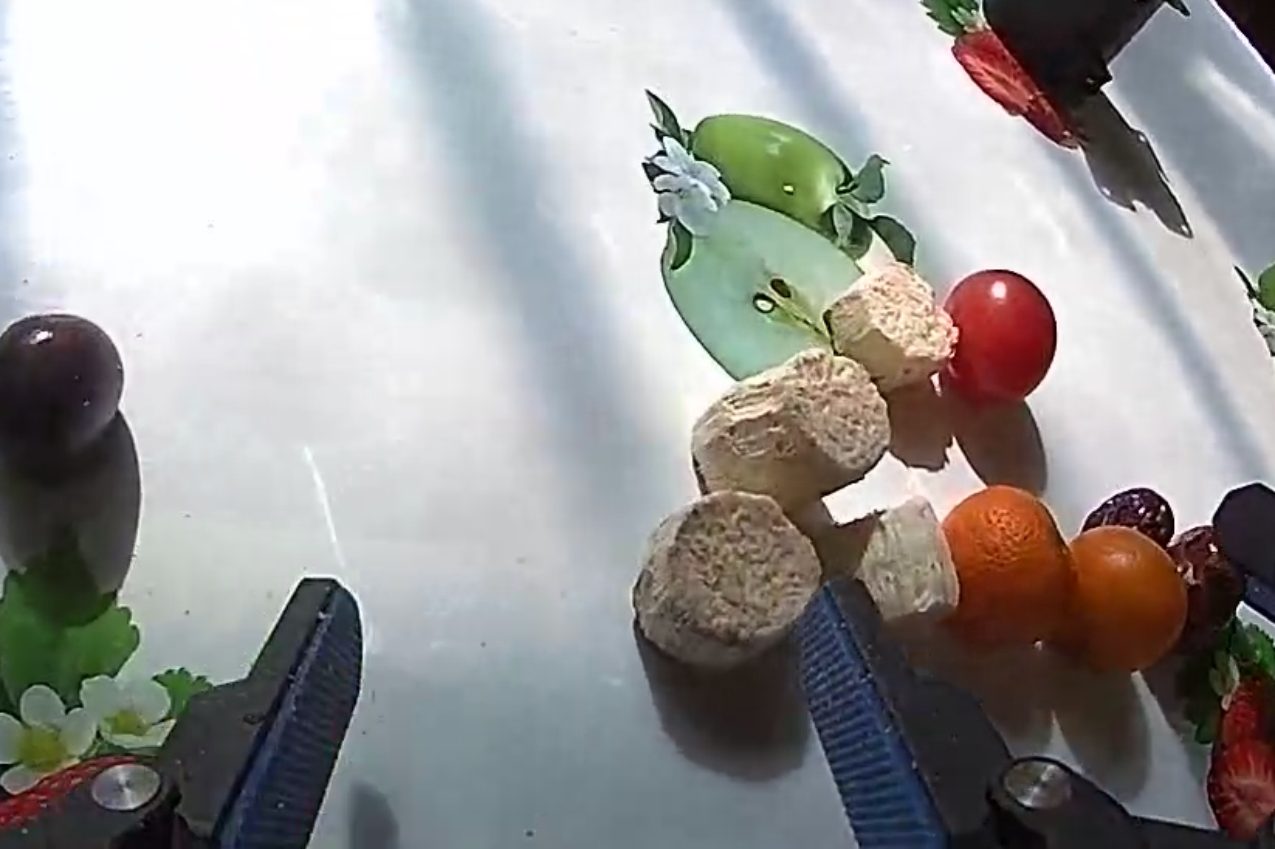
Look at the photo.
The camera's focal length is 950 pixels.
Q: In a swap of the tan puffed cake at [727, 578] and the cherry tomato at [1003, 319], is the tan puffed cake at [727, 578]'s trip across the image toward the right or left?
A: right
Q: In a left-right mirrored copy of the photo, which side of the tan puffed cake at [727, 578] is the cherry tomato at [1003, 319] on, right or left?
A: left
